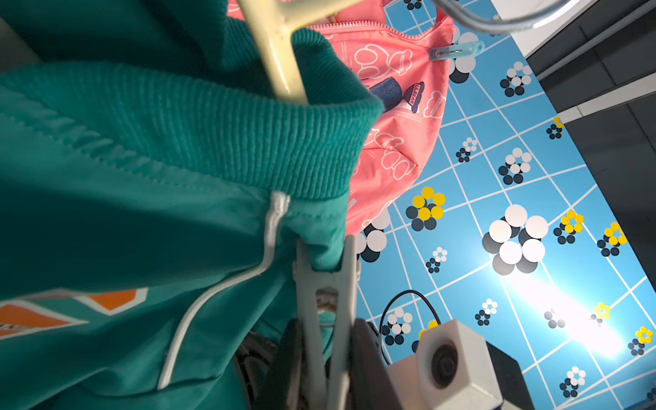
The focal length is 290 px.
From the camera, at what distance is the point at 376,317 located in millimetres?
709

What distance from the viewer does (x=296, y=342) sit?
8.5 cm

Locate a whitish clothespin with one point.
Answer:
(323, 286)

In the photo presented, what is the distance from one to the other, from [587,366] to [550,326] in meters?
0.092

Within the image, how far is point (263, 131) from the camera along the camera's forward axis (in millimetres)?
66

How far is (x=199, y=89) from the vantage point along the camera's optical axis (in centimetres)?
6.1

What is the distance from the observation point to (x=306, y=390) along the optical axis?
0.235 ft

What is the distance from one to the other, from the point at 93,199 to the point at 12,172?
0.63 inches

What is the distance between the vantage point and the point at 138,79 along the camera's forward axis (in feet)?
0.192

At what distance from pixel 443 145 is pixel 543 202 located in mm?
233

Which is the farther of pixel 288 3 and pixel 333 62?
pixel 333 62

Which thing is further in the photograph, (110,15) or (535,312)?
(535,312)

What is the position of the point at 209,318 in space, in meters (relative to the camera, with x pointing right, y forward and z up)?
(-0.050, 0.128, -0.044)

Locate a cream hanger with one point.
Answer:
[273,35]

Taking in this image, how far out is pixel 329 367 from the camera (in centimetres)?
7.8

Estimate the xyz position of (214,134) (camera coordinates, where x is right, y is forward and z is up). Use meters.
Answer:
(-0.026, 0.066, 0.015)

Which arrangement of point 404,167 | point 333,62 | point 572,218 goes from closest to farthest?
point 333,62, point 404,167, point 572,218

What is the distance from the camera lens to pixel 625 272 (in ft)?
2.060
